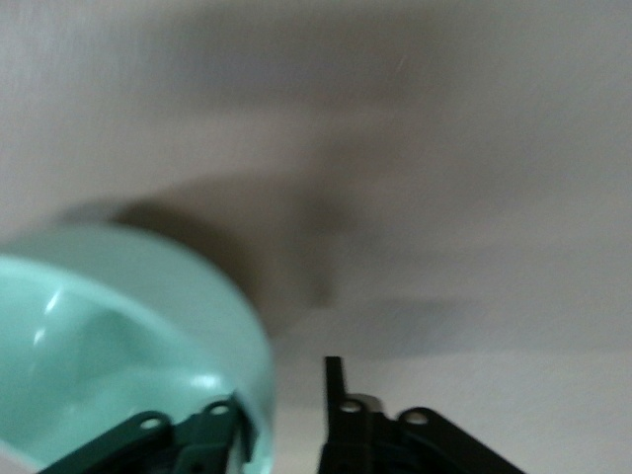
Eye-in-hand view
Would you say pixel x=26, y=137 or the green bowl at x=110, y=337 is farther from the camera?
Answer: The green bowl at x=110, y=337 lies farther out.
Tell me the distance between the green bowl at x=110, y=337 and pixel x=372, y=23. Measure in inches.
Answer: Looks like 7.6 in.
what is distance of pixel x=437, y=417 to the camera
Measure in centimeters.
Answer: Depth: 10.9 cm.
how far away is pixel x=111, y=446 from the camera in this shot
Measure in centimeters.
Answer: Pixel x=111, y=446 sits about 9.9 cm away.
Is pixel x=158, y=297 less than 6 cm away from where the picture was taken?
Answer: no
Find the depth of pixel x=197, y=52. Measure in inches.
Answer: Maybe 4.8 in.
